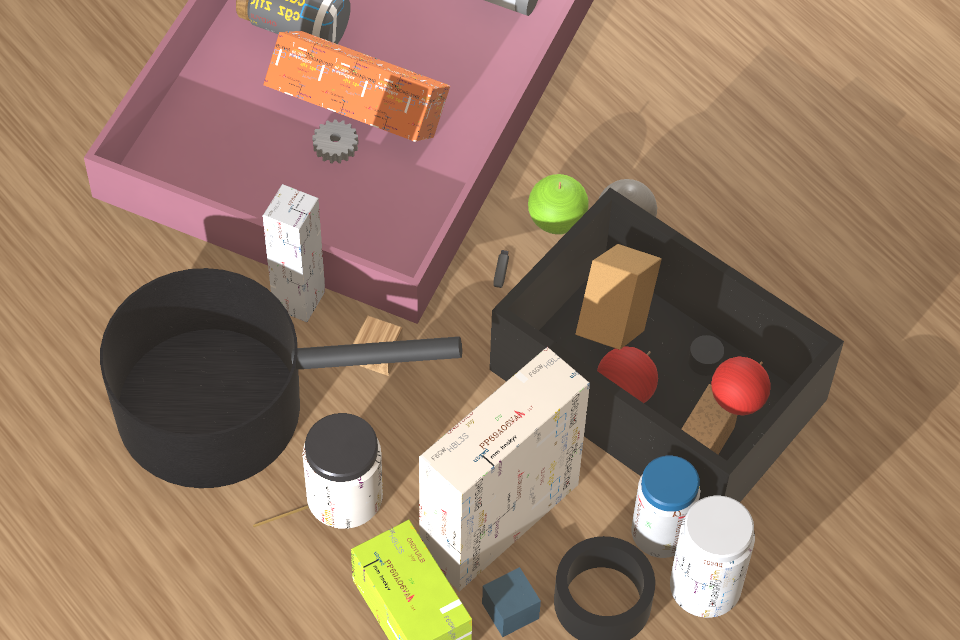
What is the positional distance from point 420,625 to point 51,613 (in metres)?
0.379

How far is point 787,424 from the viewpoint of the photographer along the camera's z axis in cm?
235.7

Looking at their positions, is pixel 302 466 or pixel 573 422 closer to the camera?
pixel 573 422

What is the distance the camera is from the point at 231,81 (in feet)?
8.726

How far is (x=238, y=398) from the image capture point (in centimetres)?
243.6

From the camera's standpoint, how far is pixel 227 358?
8.077 feet

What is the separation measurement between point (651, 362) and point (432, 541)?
0.309 meters

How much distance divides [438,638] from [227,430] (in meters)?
0.296

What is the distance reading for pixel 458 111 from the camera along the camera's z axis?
8.670 feet

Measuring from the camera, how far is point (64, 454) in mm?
2402

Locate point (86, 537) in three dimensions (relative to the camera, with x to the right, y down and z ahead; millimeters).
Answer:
(-401, 222, 2351)

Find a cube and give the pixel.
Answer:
[511,602]

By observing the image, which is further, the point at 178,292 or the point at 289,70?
the point at 289,70

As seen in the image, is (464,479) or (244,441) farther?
(244,441)

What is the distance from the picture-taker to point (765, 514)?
237.9cm

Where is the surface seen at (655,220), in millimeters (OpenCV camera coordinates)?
(185, -105, 2425)

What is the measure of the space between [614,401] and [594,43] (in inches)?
21.91

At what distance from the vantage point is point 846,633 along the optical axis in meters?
2.310

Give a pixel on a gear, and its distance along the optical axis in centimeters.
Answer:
(335,148), 259.4 centimeters
